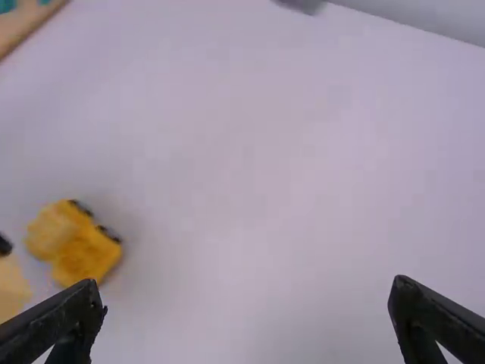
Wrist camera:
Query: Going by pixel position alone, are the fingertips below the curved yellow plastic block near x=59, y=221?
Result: yes
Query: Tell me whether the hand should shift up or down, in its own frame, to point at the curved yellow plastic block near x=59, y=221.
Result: down
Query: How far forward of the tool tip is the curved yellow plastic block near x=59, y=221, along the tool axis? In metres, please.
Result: 0.16 m
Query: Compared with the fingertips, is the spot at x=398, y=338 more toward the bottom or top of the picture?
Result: bottom
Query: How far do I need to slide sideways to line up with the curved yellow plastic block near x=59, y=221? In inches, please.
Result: 7 in left
